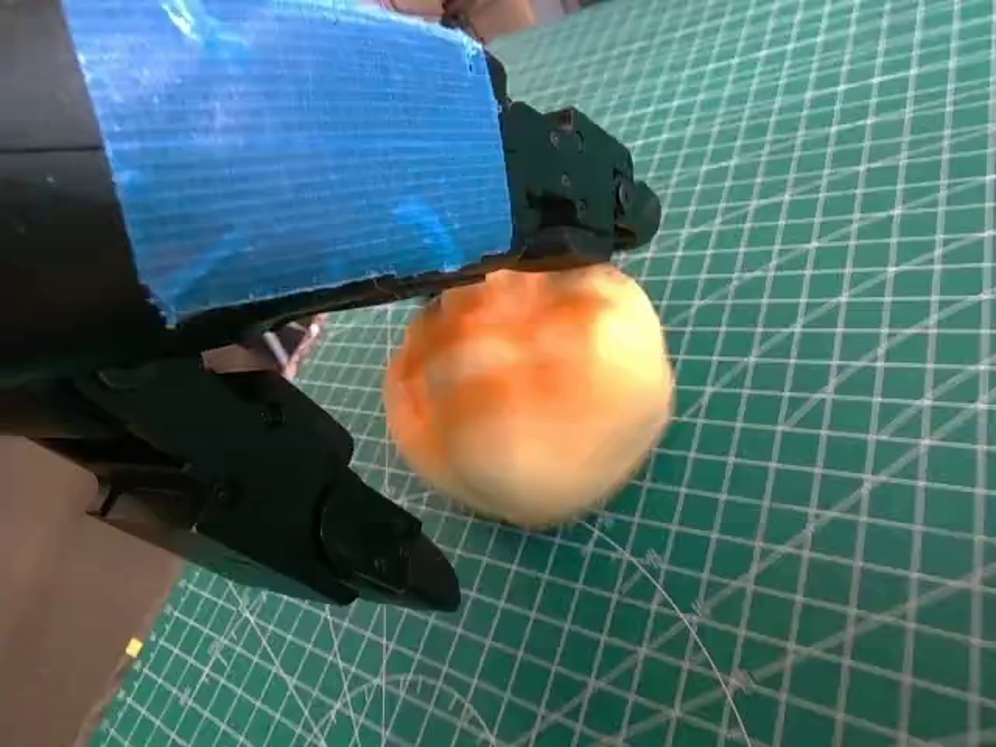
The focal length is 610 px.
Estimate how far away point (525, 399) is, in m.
0.14
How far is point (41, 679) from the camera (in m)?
0.23
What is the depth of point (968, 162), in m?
0.16
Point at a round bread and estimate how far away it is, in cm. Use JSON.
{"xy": [531, 396], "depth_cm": 13.5}
